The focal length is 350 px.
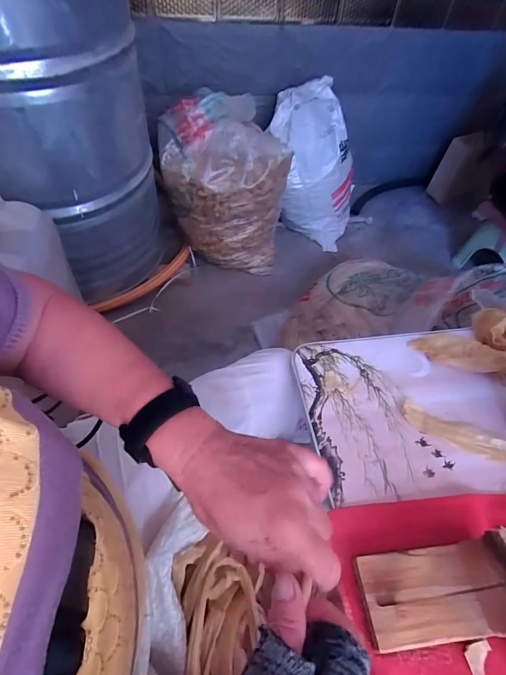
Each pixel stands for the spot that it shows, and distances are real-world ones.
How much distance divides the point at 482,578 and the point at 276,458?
0.181 metres

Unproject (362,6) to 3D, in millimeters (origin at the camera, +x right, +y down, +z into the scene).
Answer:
(340, -1028, 1103)

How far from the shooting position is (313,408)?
0.403 m

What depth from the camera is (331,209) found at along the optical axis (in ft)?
4.628

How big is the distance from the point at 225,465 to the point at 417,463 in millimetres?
226

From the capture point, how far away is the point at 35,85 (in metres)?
0.698

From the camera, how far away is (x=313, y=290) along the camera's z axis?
98.5 cm

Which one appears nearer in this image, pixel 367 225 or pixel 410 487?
pixel 410 487

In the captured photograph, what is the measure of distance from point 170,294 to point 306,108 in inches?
31.93

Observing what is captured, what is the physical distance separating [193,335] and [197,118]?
26.94 inches

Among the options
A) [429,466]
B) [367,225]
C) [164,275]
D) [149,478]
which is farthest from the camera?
[367,225]

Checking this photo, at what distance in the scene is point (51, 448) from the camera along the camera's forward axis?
20.4 cm

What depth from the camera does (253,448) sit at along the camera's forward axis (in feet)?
0.870

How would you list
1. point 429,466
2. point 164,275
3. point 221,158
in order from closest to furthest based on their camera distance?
point 429,466, point 221,158, point 164,275

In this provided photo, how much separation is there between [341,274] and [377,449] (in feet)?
2.252

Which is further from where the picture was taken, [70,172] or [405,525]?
[70,172]

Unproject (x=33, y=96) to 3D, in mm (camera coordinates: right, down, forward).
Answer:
(-446, -488, 720)

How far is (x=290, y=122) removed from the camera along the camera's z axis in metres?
1.309

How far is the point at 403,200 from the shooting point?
1704mm

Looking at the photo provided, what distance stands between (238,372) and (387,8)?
1.299 m

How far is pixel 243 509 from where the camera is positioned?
23.1 cm

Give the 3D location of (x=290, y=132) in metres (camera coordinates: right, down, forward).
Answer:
(0.136, -0.752, 1.300)

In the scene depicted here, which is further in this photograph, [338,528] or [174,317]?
[174,317]
